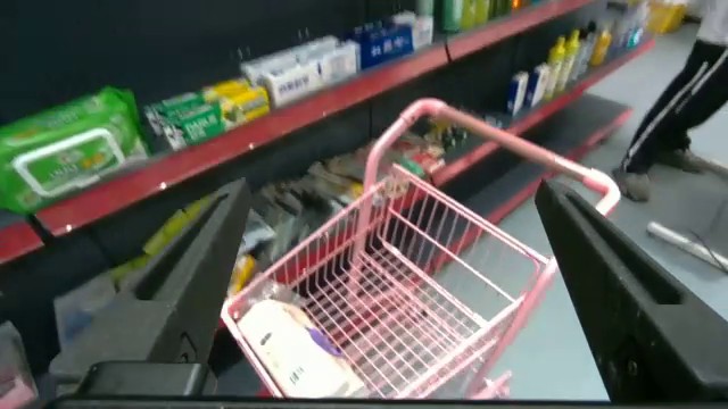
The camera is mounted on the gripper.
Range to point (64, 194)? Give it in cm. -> 56.0 cm
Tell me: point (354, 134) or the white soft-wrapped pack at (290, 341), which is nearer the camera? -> the white soft-wrapped pack at (290, 341)
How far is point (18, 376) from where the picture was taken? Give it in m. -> 0.764 m
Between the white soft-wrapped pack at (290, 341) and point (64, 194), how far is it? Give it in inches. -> 16.0 in
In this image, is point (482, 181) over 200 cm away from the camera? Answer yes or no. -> no
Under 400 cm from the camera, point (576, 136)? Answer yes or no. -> yes
